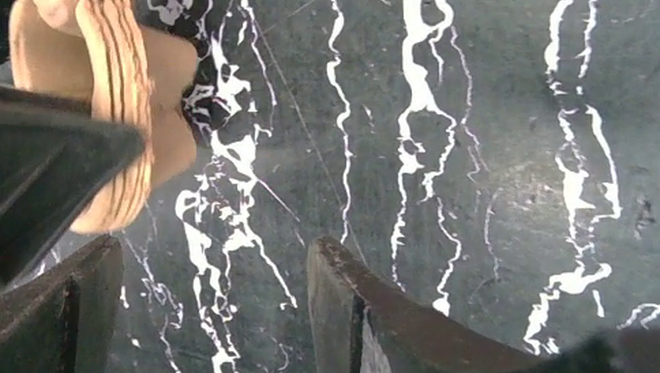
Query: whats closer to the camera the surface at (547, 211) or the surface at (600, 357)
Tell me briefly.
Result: That would be the surface at (600, 357).
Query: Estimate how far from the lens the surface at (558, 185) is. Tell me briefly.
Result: Depth: 248 mm.
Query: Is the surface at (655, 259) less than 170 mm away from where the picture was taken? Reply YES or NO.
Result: NO
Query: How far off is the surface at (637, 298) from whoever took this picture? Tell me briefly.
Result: I'd estimate 249 mm.
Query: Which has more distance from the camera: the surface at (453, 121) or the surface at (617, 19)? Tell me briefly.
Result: The surface at (453, 121) is further away.
